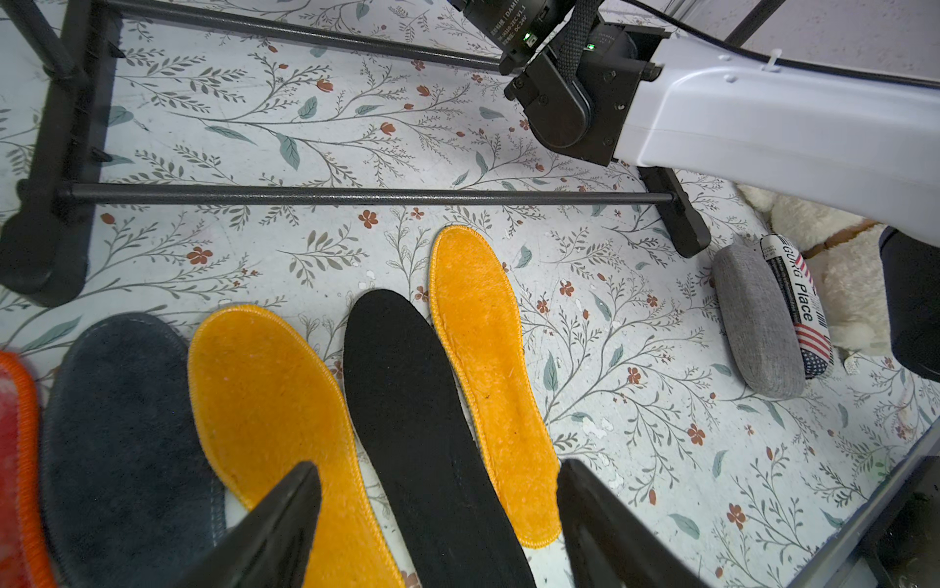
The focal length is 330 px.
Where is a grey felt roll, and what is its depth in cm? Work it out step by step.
Position in the image: (759, 325)
Endpoints: (726, 331), (788, 313)
Size in pixels = sqrt((788 - 726)^2 + (331 - 313)^2) = 65 px
Physical size ≈ 6.7 cm
Depth = focal length * physical size / size in pixels = 330 * 6.7 / 65 = 34.0 cm
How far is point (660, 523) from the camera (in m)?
0.25
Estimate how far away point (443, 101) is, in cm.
36.2
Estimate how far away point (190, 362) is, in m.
0.20
